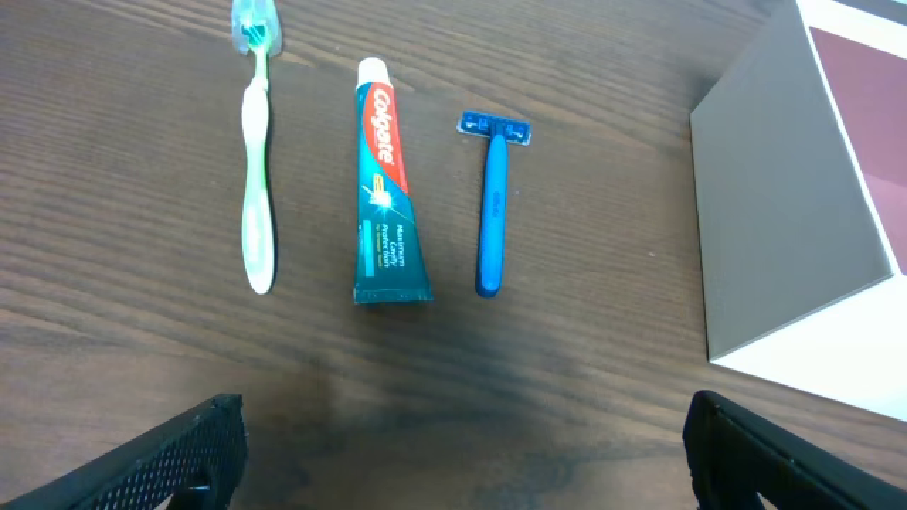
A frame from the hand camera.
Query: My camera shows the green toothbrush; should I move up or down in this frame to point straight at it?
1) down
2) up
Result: 2)
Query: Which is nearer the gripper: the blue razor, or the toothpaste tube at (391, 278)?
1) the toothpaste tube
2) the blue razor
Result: 1)
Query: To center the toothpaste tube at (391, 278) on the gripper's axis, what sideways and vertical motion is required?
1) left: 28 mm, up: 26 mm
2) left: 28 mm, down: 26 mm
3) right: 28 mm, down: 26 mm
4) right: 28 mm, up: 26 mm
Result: 2)
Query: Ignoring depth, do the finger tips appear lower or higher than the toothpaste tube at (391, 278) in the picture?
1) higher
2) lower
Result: 2)
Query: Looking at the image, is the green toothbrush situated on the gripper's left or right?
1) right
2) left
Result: 2)
